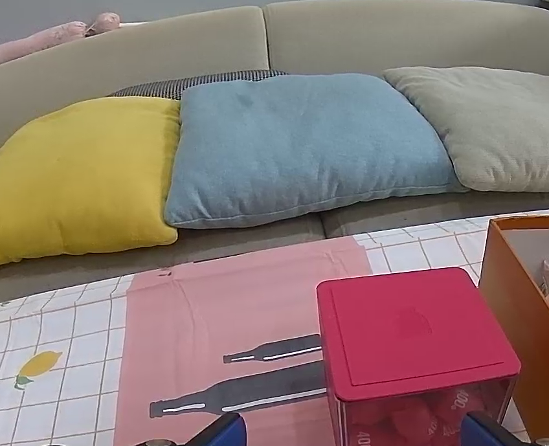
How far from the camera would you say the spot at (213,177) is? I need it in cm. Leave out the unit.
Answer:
65.2
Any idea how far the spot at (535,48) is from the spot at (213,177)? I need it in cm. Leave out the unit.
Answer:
117.7
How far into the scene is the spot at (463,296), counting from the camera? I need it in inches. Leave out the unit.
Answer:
12.7
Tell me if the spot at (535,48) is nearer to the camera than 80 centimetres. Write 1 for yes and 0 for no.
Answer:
0
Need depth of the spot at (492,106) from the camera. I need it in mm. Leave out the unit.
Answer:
724
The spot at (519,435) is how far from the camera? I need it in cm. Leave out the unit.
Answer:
32.9
